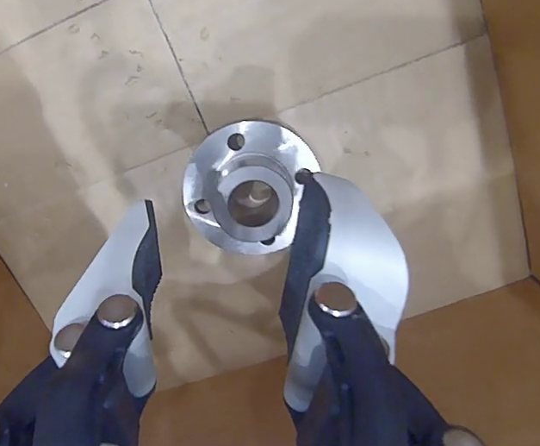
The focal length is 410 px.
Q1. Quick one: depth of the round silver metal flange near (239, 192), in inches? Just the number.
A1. 6.1

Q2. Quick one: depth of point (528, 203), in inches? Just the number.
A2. 6.9

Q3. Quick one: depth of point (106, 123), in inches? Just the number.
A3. 6.2

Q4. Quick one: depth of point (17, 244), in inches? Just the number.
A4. 6.9

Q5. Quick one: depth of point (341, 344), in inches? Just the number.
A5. 3.2

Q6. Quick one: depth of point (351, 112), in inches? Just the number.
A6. 6.4

